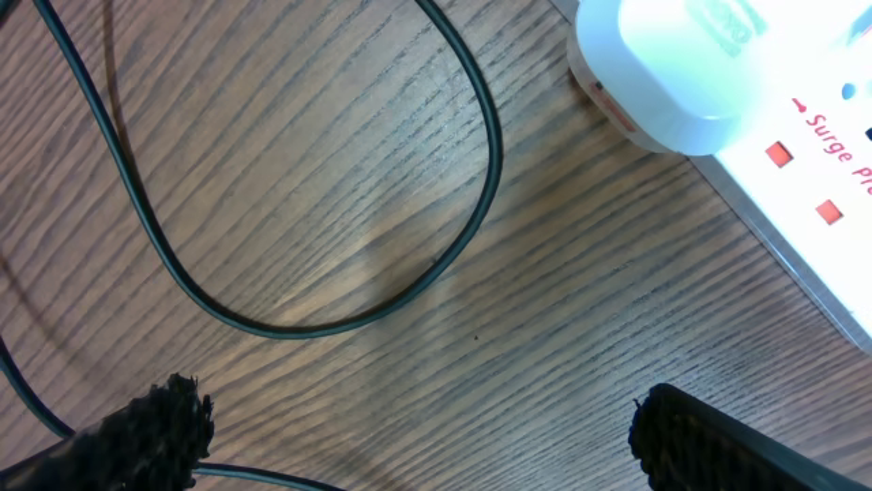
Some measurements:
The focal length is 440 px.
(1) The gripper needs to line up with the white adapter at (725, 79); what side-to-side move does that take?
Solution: My estimate is 6.3 centimetres to the right.
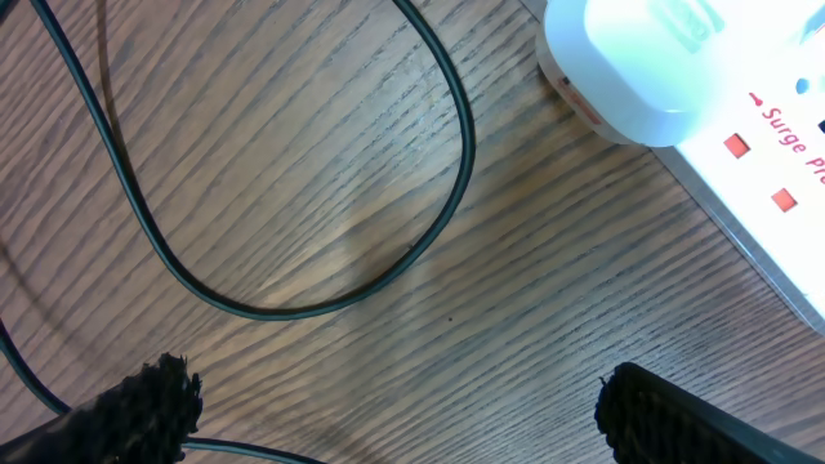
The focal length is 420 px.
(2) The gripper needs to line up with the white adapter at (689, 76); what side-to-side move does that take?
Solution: My estimate is 6.4 centimetres to the right.
